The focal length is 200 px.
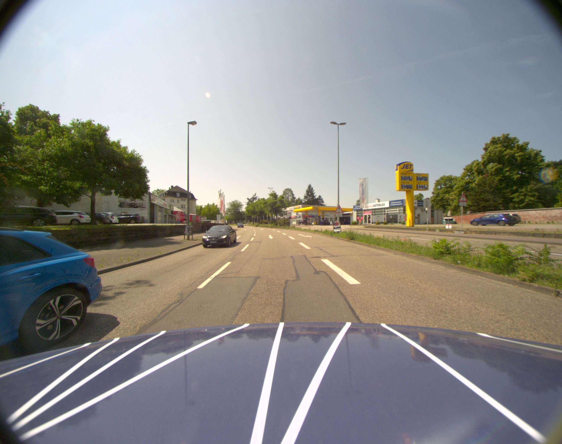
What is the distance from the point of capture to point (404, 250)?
8.90 m

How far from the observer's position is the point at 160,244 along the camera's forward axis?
14.0 metres

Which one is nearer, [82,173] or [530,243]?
[530,243]

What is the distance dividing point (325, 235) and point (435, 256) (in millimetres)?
12820

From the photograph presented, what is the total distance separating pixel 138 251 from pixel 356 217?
146 ft

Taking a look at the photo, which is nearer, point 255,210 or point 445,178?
point 255,210

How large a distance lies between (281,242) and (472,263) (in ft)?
37.3

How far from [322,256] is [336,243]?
17.0ft

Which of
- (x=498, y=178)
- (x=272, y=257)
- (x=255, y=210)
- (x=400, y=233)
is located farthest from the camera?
(x=255, y=210)

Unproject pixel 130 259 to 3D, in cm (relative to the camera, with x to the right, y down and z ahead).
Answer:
(-683, 157, 887)

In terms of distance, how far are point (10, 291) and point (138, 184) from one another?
15.5 metres

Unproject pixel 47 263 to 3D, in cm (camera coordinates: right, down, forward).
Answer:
(-321, 54, 270)

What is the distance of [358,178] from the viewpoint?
106 ft

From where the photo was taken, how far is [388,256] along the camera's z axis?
8938 millimetres

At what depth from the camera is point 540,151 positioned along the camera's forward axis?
3789cm

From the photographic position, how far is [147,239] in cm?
1674

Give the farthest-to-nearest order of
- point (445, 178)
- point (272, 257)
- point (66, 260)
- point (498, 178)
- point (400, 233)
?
point (445, 178) > point (498, 178) > point (400, 233) > point (272, 257) > point (66, 260)

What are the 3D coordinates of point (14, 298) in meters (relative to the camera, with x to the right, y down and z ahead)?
(-3.01, 0.84, 2.22)

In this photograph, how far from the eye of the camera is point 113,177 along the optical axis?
49.0 feet

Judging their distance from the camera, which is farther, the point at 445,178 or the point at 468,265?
the point at 445,178

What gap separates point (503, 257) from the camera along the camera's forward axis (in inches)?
193

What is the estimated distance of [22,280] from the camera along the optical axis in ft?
7.70

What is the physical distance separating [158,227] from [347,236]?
16.7 m
